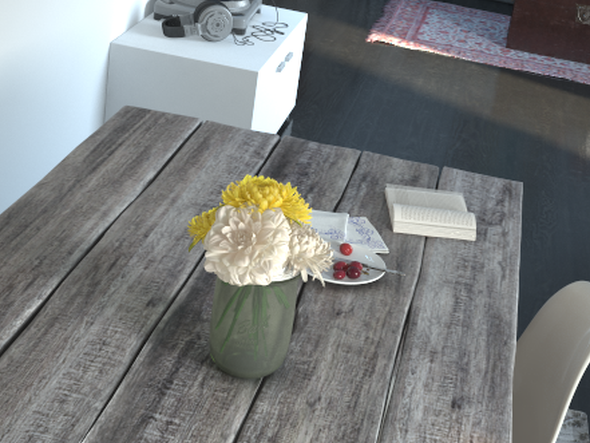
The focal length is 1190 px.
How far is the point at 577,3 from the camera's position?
7.52m

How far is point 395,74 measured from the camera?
6802mm

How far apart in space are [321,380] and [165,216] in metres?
0.72

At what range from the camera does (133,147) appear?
3.08 metres

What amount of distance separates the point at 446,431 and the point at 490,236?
35.5 inches

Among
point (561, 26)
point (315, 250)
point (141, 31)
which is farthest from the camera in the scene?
point (561, 26)

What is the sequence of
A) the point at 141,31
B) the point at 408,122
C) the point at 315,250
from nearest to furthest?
the point at 315,250, the point at 141,31, the point at 408,122

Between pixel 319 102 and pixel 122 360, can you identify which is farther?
pixel 319 102

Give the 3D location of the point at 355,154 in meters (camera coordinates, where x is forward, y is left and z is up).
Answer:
(3.27, -0.17, 0.18)

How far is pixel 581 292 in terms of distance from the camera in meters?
2.67

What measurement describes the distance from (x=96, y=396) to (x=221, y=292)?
0.27 m

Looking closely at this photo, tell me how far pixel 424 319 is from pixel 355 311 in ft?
0.48

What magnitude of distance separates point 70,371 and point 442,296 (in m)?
0.83

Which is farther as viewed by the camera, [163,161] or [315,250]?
[163,161]

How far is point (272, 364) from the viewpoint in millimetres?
2124

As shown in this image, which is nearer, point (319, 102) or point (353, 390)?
point (353, 390)

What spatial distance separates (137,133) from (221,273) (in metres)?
1.28

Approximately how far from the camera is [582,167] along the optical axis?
5.78 meters

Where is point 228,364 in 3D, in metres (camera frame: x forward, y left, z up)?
(2.12, 0.12, -0.25)

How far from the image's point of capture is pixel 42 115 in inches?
168

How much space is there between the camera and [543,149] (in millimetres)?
5960

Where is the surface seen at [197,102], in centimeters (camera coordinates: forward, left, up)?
(486, 39, 48)

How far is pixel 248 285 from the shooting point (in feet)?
6.70
